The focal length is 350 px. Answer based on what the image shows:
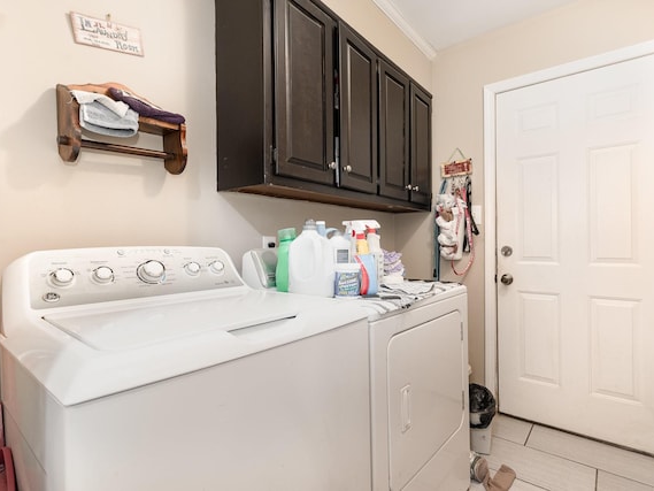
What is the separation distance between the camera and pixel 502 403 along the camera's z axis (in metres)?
2.34

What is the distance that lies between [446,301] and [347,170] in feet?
2.46

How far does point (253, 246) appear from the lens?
1.63 metres

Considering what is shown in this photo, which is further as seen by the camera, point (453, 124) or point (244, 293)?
point (453, 124)

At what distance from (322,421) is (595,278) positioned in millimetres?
2023

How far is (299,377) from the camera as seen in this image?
784 millimetres

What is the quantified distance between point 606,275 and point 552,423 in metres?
0.99

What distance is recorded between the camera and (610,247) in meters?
1.97

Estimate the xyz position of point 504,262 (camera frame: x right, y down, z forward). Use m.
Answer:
(1.21, 0.12, 2.34)

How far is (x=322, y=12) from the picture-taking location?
1.51 metres

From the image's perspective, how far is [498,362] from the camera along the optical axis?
235 cm

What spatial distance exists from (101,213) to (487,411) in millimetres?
2083

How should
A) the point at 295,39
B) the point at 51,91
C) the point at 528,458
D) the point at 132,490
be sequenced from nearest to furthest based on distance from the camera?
1. the point at 132,490
2. the point at 51,91
3. the point at 295,39
4. the point at 528,458

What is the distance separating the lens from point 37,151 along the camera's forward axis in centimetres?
106

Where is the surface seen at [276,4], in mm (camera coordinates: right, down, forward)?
(-188, -902, 1309)

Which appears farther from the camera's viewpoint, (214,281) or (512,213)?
(512,213)

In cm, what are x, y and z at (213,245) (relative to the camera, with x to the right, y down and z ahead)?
(-47, 0, 148)

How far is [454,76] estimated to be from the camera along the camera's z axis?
2542 mm

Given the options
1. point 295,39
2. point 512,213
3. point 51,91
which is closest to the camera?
point 51,91

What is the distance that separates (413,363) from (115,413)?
3.10 ft

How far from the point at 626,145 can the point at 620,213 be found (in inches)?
15.1

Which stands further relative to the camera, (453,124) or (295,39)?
(453,124)

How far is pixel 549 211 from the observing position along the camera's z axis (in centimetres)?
216
